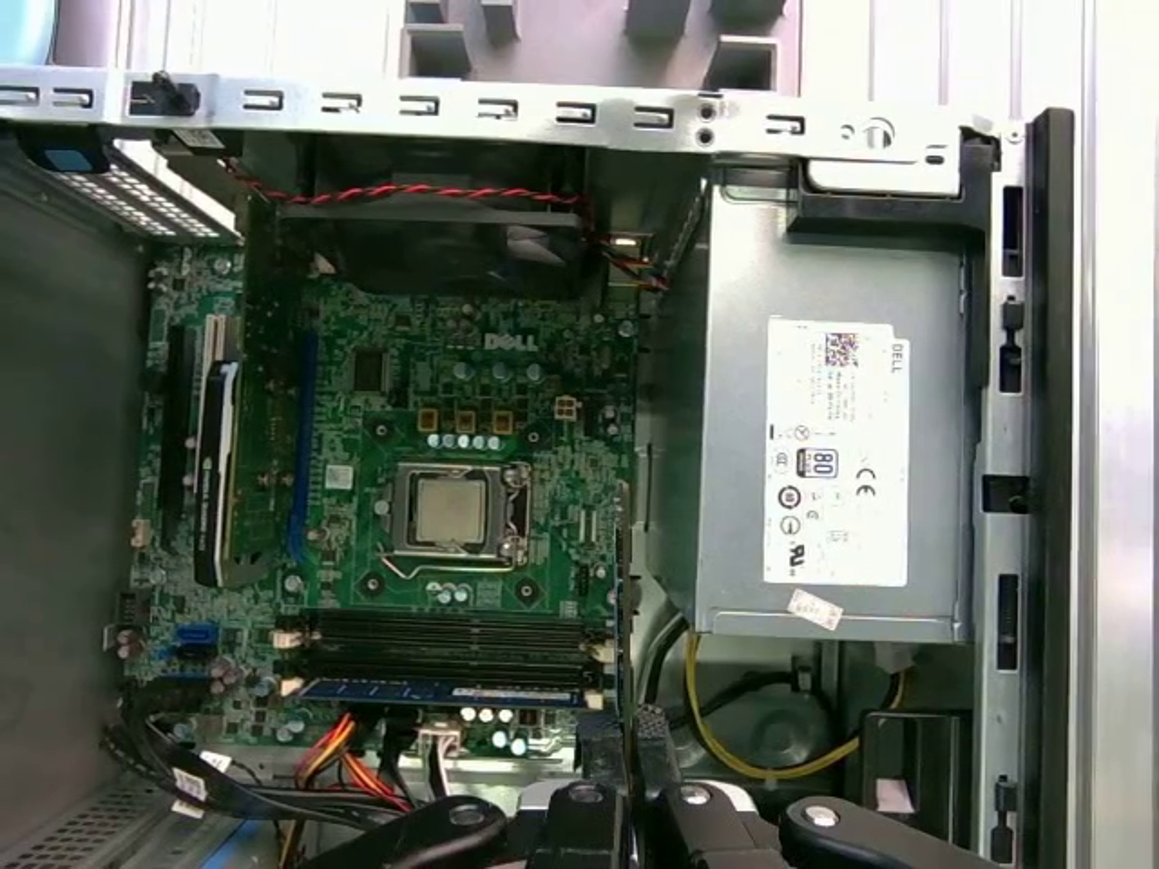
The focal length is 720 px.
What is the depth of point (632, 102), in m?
0.202
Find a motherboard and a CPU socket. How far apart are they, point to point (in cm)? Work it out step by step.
Motherboard: pixel (384, 484), depth ≈ 35.1 cm
CPU socket: pixel (453, 511), depth ≈ 34.6 cm
Gap in the image plane ≈ 3.7 cm
Depth gap = 35.1 - 34.6 = 0.5 cm
Distance = sqrt(gap in the image plane^2 + depth gap^2) = sqrt(3.7^2 + 0.5^2) = 3.7 cm
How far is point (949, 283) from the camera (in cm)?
21.5
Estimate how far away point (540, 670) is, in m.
0.341
